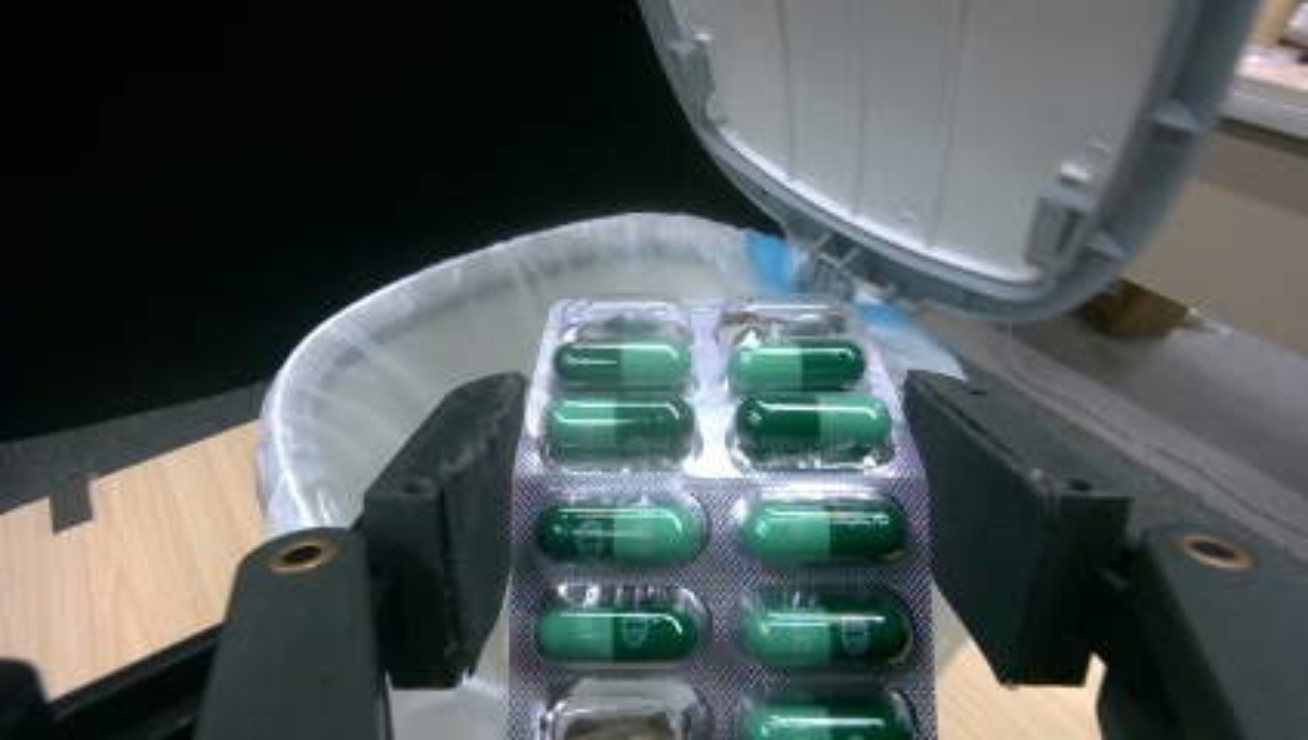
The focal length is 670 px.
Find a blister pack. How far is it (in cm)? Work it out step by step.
Location: (720, 608)
Opposite edges: (513, 517), (927, 517)
Span in pixels = 927 - 513 = 414 px
Actual span ≈ 4.9 cm
Depth = focal length · actual span / span in pixels = 670 · 4.9 / 414 = 7.9 cm
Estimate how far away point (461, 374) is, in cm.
27.3
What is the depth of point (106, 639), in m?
0.38
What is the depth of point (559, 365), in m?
0.09
